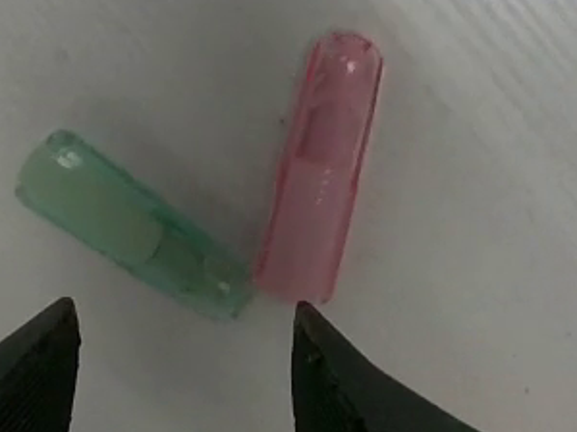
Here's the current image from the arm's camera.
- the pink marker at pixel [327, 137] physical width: 2.3 centimeters
